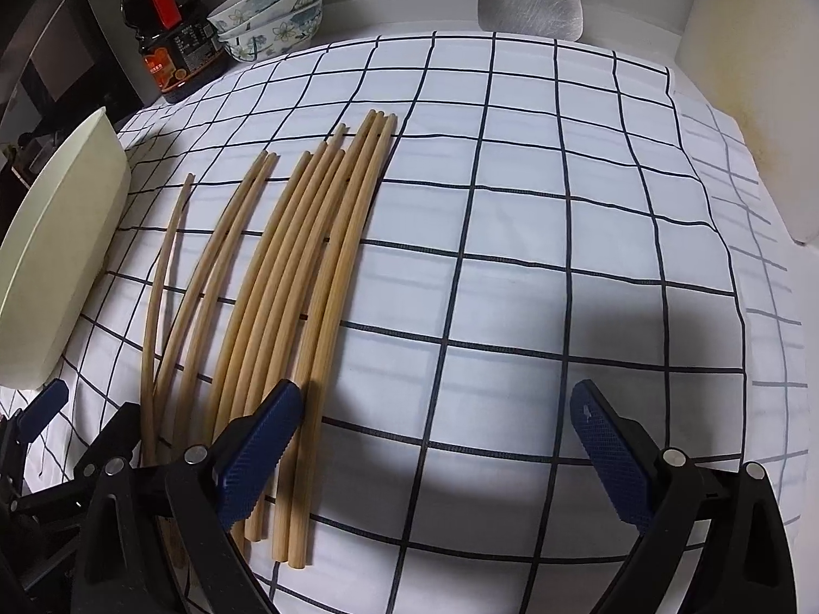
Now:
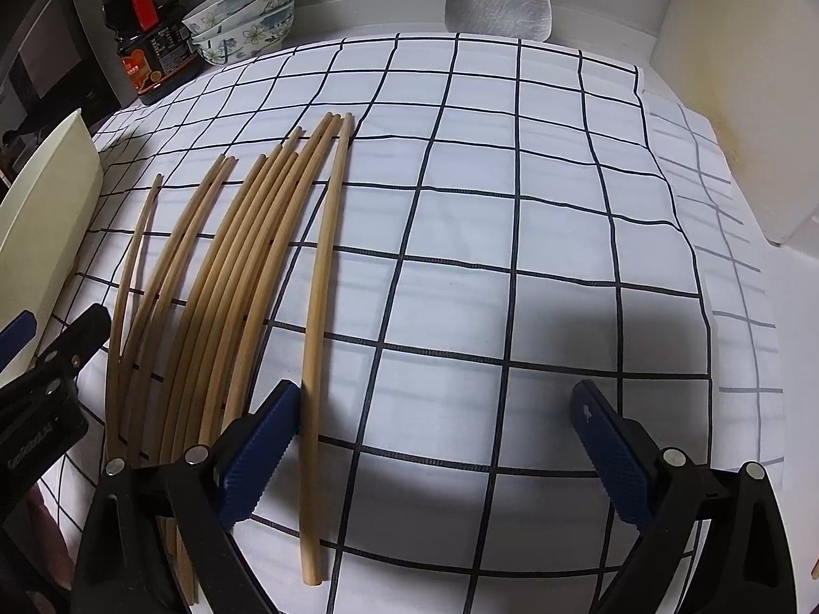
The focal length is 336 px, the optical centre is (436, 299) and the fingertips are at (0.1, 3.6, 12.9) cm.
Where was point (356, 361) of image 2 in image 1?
[422, 358]
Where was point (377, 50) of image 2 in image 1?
[414, 48]
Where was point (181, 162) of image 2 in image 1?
[217, 160]
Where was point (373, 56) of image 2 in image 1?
[411, 54]
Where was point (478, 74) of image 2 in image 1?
[517, 73]
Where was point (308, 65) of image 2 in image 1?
[343, 62]
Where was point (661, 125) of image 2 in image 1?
[693, 126]
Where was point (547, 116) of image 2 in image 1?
[588, 117]
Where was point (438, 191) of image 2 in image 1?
[491, 191]
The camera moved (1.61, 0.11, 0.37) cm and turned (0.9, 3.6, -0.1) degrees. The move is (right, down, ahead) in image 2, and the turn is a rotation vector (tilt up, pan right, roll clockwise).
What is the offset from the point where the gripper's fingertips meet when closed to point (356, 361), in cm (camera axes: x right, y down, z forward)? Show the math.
In image 1: (422, 358)
Lens distortion: small
Corrected for the turn = (422, 358) rotated by (-0.9, -3.6, 0.1) degrees = (401, 364)
Disparity in x = 401 - 356 = 45 px
Pixels from centre = 401 - 436 = -35 px
Depth = (focal length * move right - pixels from centre * move ahead) / disparity = (336 * 1.61 - (-35) * 0.37) / 45 = (540.96 - (-12.95)) / 45 = 553.91 / 45 = 12.3 cm
Right of the camera = (x - centre x) * depth / focal length = (356 - 436) * 12.3 / 336 = -2.9 cm
Down from the camera = (y - centre y) * depth / focal length = (361 - 299) * 12.3 / 336 = 2.3 cm
From the fingertips = (right, down, depth) - fingertips = (-2.9, 2.3, 12.3) - (0.1, 3.6, 12.9) = (-3.0, -1.3, -0.6) cm
Between the fingers? maybe
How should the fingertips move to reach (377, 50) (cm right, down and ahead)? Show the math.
In image 1: (414, 48)
Lens distortion: too large to triangulate
Depth ~ 20.4 cm
Right of the camera ~ -4.6 cm
Down from the camera ~ -19.3 cm
From the fingertips = (right, down, depth) - fingertips = (-4.6, -19.3, 20.4) - (0.1, 3.6, 12.9) = (-4.7, -22.9, 7.5) cm
Between the fingers? no
